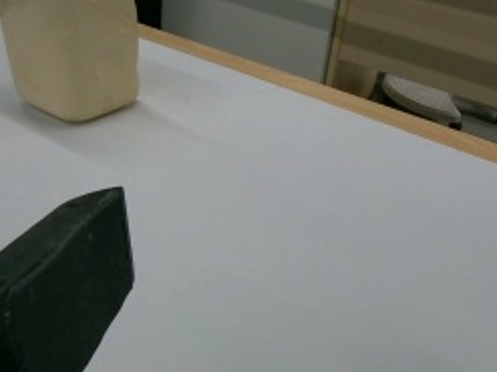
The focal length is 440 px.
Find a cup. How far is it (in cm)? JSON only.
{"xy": [65, 1], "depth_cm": 30.2}
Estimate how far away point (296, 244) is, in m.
0.272
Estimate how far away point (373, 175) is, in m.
0.354
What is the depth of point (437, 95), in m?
2.013
